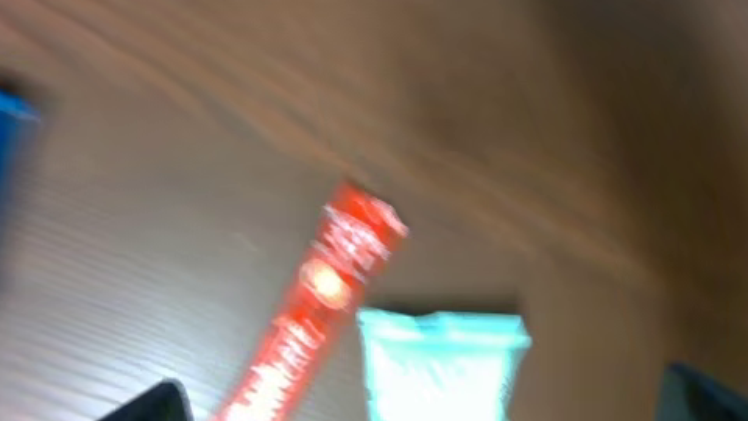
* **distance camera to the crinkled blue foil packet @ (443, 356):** 0.29 m
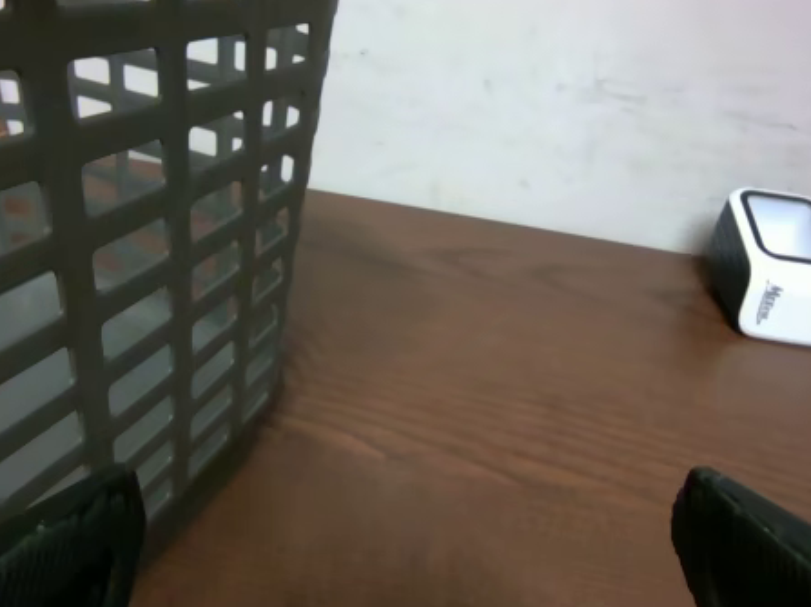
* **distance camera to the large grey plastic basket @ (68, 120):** 0.12 m
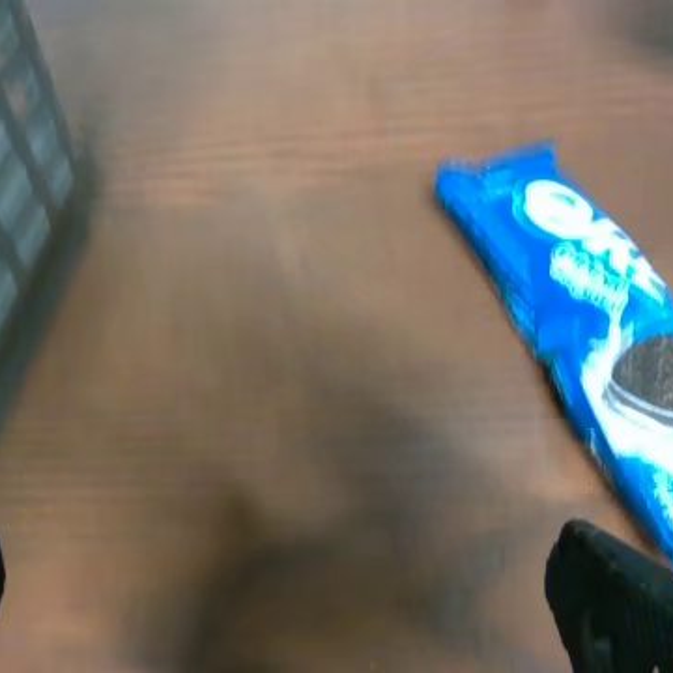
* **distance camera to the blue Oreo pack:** 0.22 m
